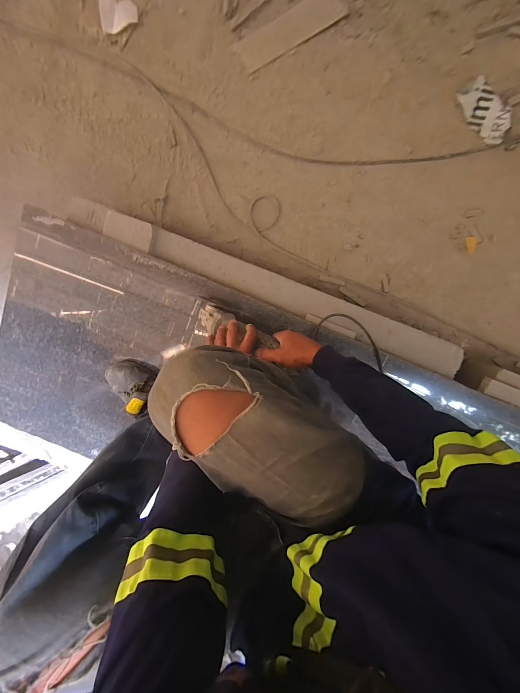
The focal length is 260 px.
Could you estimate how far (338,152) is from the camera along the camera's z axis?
2.515 ft

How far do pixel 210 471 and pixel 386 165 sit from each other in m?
0.933

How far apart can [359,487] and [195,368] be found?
26.8cm

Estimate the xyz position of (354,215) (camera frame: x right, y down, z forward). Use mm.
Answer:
(293, -406, 792)

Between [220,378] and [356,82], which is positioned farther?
[356,82]

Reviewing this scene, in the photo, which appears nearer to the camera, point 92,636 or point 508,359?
point 92,636

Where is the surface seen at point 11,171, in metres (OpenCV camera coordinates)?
(-0.817, -0.574, 0.843)

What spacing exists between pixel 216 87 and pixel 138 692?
3.916 feet

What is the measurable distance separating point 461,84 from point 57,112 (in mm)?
1197

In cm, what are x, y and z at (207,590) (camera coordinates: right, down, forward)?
(-5.6, 26.2, 27.6)

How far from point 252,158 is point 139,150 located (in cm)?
35.5

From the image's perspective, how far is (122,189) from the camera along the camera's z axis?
32.59 inches

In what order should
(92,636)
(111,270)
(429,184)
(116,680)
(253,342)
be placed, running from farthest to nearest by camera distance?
(429,184) > (111,270) > (253,342) > (92,636) > (116,680)

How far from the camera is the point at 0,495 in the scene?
964 mm

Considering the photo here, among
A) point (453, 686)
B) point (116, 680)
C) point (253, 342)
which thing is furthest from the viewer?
point (253, 342)

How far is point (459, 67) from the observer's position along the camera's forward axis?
712 mm

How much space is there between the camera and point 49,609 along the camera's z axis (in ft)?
0.939

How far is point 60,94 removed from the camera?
0.791 meters

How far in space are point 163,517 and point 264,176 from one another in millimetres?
896

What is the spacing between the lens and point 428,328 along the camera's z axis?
833 mm

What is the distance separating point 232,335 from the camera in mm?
545

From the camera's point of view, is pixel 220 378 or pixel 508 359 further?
pixel 508 359

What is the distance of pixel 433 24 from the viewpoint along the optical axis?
69.9 cm
